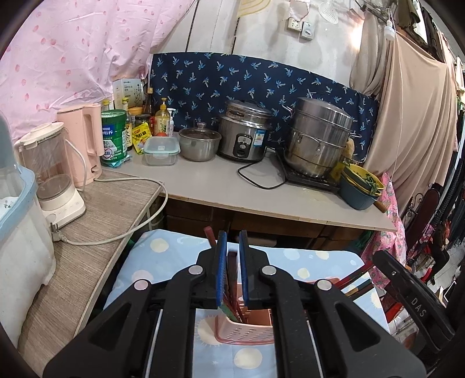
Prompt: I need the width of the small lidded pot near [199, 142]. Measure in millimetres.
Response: about 180mm

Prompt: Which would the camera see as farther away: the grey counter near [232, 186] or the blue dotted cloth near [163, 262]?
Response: the grey counter

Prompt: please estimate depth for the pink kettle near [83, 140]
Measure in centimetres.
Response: about 35.8cm

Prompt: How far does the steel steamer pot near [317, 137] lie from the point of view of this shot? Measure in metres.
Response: about 0.628m

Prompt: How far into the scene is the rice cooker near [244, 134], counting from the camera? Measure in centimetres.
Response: about 72.8cm

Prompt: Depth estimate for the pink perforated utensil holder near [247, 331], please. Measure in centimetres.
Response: about 18.4cm

